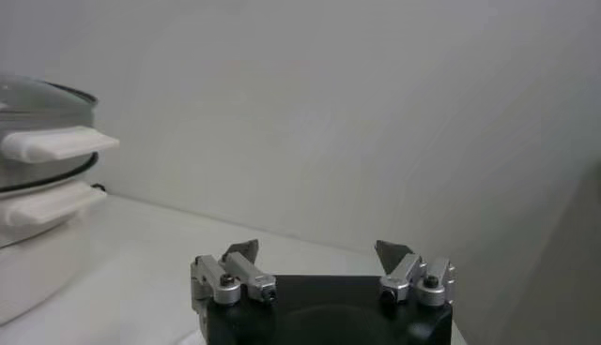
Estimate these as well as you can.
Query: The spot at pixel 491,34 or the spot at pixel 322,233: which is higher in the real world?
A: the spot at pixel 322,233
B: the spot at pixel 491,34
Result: B
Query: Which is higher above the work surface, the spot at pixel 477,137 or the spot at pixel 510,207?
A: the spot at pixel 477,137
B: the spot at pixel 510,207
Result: A
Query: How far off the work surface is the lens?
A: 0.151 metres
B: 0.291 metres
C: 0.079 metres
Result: B
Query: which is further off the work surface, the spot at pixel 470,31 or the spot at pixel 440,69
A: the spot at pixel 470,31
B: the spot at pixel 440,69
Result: A
